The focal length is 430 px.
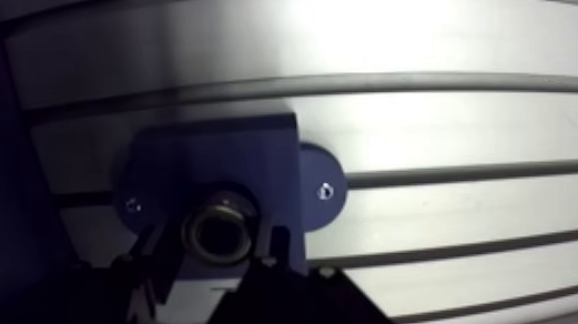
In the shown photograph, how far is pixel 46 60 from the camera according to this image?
186mm

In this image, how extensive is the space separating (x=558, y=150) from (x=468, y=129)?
0.209 feet

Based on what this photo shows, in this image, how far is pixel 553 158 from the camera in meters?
0.21

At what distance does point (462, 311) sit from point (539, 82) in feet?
0.50

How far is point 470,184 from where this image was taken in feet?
0.71

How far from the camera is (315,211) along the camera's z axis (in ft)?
0.68

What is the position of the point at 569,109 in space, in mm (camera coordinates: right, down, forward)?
(158, -32, 201)

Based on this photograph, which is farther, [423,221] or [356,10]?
[423,221]

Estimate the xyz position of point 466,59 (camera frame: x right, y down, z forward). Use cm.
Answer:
(8.6, -5.1, 19.1)

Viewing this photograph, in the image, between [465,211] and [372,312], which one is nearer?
[372,312]

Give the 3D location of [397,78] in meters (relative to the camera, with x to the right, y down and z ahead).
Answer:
(0.052, -0.041, 0.200)

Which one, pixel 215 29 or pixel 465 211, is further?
pixel 465 211

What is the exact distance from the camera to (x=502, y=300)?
24.9cm

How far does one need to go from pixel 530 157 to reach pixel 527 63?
53 mm

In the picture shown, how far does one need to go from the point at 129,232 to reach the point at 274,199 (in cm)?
9.2

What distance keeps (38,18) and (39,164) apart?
0.08m

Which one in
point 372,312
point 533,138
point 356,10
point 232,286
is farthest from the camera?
point 232,286

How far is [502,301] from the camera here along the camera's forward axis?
25.1cm

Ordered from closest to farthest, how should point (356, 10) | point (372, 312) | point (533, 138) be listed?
point (372, 312), point (356, 10), point (533, 138)

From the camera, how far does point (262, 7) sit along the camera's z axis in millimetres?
182

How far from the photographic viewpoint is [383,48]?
0.19 meters

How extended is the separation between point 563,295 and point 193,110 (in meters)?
0.28

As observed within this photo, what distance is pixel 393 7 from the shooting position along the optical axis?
0.18 metres
